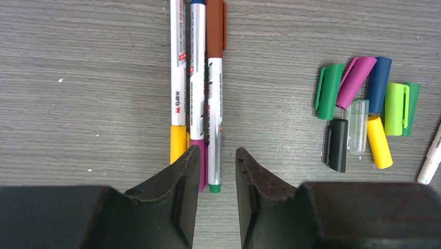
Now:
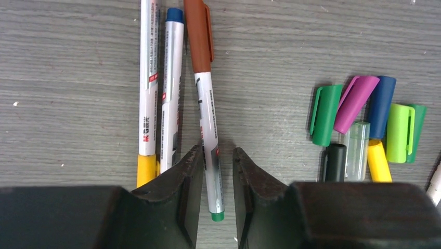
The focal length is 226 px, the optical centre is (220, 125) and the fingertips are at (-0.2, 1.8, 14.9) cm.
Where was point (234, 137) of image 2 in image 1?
[247, 112]
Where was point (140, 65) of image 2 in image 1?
[171, 45]
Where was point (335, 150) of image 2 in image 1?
[338, 125]
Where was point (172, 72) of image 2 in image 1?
[198, 51]
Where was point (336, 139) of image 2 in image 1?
[338, 115]
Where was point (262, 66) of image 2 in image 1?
[273, 48]
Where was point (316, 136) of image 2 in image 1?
[321, 112]
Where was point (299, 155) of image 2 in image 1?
[306, 129]
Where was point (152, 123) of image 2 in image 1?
[182, 97]
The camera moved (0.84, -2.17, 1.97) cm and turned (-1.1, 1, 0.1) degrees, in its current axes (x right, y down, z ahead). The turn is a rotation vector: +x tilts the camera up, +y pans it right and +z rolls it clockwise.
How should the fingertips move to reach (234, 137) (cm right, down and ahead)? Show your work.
Same point in image 1: (247, 112)
Lens distortion: small
Corrected for the turn = (247, 112) rotated by (1.1, -1, -0.1) degrees = (243, 108)
Parallax in y = 108 - 137 = -29 px
Pixels from centre = 108 - 125 = -17 px
Depth = (focal length * move down - pixels from centre * move ahead) / parallax = (226 * (-2.17) - (-17) * 1.97) / (-29) = (-490.42 - (-33.49)) / (-29) = -456.93 / (-29) = 15.8 cm
Right of the camera = (x - centre x) * depth / focal length = (234 - 220) * 15.8 / 226 = 1.0 cm
Down from the camera = (y - centre y) * depth / focal length = (137 - 125) * 15.8 / 226 = 0.8 cm
From the fingertips = (right, down, depth) - fingertips = (1.0, 0.8, 15.8) - (-0.2, 1.8, 14.9) = (1.2, -1.0, 0.9) cm
If I closed now, would that point be between the fingertips? maybe
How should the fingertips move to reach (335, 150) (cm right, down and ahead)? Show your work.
Same point in image 1: (338, 125)
Lens distortion: small
Corrected for the turn = (338, 125) rotated by (1.1, -1, -0.1) degrees = (333, 120)
Parallax in y = 120 - 150 = -30 px
Pixels from centre = 120 - 125 = -5 px
Depth = (focal length * move down - pixels from centre * move ahead) / parallax = (226 * (-2.17) - (-5) * 1.97) / (-30) = (-490.42 - (-9.85)) / (-30) = -480.57 / (-30) = 16.0 cm
Right of the camera = (x - centre x) * depth / focal length = (335 - 220) * 16.0 / 226 = 8.1 cm
Down from the camera = (y - centre y) * depth / focal length = (150 - 125) * 16.0 / 226 = 1.8 cm
From the fingertips = (right, down, depth) - fingertips = (8.1, 1.8, 16.0) - (-0.2, 1.8, 14.9) = (8.3, 0.0, 1.1) cm
If I closed now, would that point be between the fingertips? no
